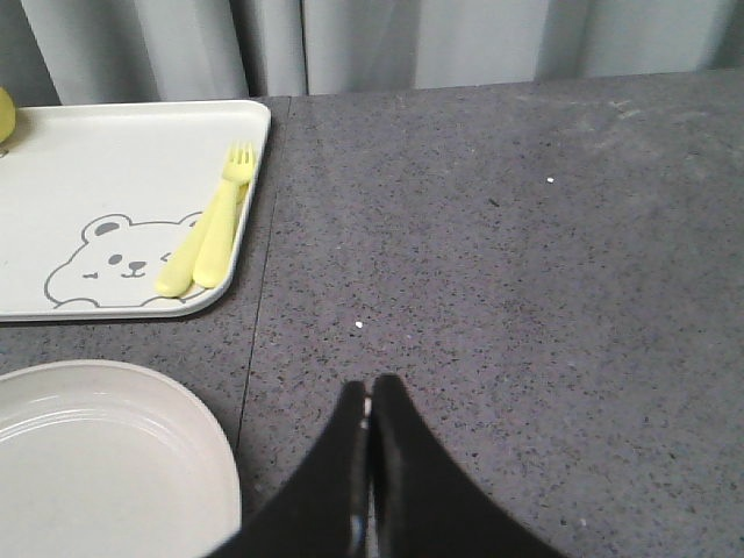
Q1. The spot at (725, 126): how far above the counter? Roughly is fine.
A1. 0 millimetres.

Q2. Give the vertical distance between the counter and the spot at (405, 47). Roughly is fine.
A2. 33 millimetres.

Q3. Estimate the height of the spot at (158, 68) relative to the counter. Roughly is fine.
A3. 30 millimetres.

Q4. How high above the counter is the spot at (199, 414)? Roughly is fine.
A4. 27 millimetres.

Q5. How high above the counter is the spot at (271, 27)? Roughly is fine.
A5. 68 millimetres.

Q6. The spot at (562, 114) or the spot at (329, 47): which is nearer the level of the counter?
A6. The spot at (562, 114).

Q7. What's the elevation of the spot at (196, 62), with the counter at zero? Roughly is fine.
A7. 39 millimetres.

